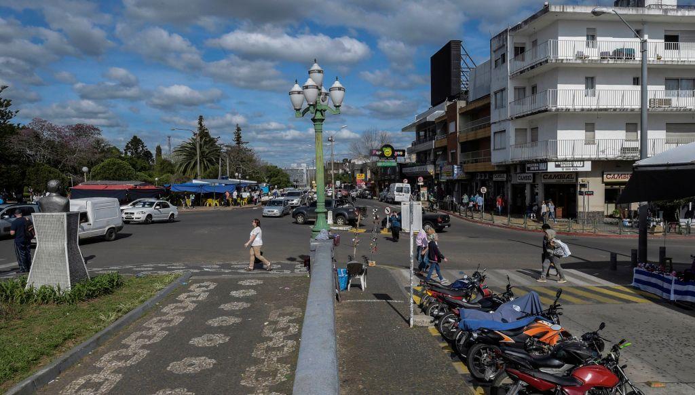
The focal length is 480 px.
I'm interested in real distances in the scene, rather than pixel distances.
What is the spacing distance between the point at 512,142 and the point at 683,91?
1112 cm

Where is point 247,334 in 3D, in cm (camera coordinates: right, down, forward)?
(-165, 226, 796)

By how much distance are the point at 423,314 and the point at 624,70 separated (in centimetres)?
3080

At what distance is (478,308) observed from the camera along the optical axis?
8461mm

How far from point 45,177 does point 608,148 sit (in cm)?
4730

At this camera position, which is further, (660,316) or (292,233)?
(292,233)

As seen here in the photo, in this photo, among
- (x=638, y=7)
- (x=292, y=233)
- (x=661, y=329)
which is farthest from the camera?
(x=638, y=7)

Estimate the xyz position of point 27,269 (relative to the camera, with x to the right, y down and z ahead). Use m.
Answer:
(-9.67, 2.16, 14.62)

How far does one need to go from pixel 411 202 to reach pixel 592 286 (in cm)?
763

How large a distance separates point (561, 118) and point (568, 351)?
97.7 feet

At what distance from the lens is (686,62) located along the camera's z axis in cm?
3162

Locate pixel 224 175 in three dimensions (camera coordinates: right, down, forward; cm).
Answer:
(-2021, -362, 7938)

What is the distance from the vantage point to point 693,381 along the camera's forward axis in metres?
6.46

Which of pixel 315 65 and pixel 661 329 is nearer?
pixel 661 329

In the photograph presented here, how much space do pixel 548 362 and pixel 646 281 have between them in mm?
8558

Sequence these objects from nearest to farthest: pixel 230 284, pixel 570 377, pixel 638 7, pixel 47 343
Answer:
1. pixel 570 377
2. pixel 47 343
3. pixel 230 284
4. pixel 638 7

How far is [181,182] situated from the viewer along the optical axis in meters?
64.5

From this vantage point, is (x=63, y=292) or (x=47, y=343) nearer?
(x=47, y=343)

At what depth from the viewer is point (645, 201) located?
13008mm

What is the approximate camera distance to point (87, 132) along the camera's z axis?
57969mm

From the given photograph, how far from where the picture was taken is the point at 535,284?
1353 centimetres

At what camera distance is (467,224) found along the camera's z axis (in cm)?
3331

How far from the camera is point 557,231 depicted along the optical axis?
27.9 meters
